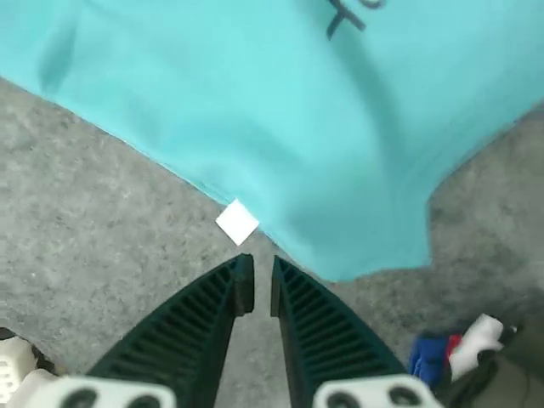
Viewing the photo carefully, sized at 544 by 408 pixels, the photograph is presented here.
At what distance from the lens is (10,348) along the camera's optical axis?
8.78 inches

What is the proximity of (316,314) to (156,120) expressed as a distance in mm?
107

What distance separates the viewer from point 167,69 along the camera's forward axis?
151 millimetres

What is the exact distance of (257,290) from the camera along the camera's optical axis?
197mm

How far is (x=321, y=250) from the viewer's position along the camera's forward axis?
0.18m

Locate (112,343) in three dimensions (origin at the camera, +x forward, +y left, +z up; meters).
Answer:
(0.208, 0.091, -0.075)

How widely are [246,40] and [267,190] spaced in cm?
6.3

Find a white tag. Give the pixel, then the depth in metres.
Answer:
(236, 223), 0.180 metres

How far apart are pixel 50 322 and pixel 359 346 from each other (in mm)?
184

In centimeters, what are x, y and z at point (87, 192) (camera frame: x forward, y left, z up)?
(17.7, 8.9, 0.6)

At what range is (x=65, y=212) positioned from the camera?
0.597 feet

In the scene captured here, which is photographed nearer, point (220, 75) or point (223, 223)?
point (220, 75)

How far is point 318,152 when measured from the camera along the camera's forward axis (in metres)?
0.16

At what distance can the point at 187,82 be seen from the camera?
0.502ft

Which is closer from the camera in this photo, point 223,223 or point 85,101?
point 85,101

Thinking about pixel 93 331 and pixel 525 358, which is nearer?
pixel 525 358

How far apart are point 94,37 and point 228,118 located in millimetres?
58

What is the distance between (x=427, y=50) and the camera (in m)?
0.14
